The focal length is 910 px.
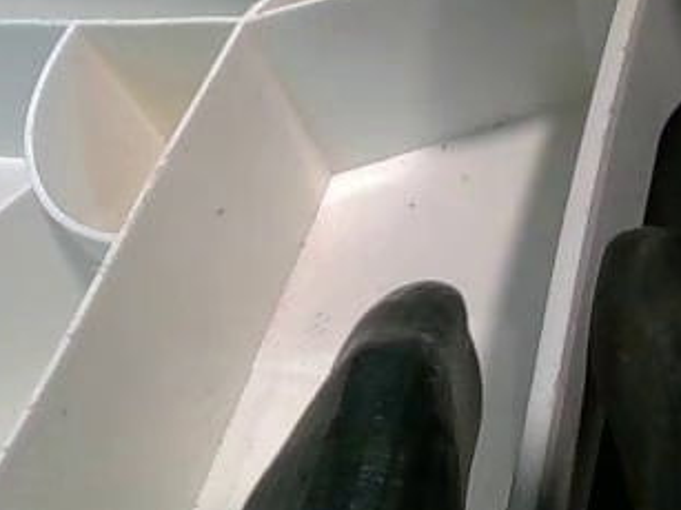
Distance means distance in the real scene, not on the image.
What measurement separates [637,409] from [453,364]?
0.055 ft

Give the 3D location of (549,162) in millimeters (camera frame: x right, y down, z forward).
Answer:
(33, -15, 140)

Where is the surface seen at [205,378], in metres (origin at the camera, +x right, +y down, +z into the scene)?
(-0.019, 0.017, 0.131)

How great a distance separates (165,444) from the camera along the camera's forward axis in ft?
0.405

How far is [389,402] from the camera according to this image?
0.073 meters

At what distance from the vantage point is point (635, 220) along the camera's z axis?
0.380 feet

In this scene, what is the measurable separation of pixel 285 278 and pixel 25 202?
40mm

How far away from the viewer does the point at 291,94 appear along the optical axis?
0.145 m

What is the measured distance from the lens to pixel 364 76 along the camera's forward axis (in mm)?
141

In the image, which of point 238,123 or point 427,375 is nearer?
point 427,375

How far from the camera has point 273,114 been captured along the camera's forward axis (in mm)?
144

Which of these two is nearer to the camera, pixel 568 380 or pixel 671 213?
pixel 568 380

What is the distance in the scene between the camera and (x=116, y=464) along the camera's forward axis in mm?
115

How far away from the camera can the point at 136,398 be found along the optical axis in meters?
0.118

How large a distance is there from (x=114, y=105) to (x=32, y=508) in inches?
2.78

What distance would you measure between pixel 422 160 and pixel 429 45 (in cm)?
2.4

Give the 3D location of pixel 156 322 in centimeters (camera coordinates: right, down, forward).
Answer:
(-2.3, 0.9, 12.2)

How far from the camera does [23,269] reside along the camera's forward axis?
13.6cm

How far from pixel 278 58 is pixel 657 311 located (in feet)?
0.261
